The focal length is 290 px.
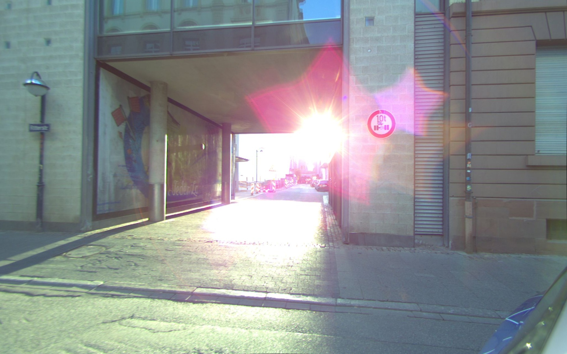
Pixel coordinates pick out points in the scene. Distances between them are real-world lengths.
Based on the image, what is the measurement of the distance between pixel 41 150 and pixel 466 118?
9662 millimetres

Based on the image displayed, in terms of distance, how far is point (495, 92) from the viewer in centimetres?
578

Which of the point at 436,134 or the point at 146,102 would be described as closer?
the point at 436,134

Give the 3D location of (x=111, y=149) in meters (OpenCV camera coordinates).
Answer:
(-4.57, -0.64, 7.99)

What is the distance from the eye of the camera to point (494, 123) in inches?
225

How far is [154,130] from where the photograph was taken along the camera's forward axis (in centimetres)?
904

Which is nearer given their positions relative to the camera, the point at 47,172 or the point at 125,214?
the point at 47,172

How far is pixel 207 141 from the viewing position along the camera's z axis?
14615 mm

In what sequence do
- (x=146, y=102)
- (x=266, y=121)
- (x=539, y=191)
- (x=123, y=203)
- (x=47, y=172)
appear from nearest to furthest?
(x=539, y=191) → (x=47, y=172) → (x=123, y=203) → (x=146, y=102) → (x=266, y=121)

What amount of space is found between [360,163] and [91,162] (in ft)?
21.1

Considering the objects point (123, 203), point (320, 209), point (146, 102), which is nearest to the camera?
point (123, 203)

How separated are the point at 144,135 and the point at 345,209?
6.87 meters

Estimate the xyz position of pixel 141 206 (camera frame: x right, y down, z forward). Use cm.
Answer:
(-441, 103, 936)

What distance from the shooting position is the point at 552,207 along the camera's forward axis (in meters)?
5.53

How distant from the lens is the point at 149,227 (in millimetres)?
7872

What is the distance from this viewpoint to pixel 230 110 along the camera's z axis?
1316 centimetres

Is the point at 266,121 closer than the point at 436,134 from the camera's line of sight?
No

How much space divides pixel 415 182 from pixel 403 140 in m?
0.87

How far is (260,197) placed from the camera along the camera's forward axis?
21.4 meters

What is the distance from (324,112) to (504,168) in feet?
28.0

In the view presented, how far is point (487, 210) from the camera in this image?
571 centimetres

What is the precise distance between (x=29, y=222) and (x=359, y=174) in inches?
320

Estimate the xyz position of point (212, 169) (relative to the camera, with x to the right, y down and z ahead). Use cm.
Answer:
(-352, -23, 1529)
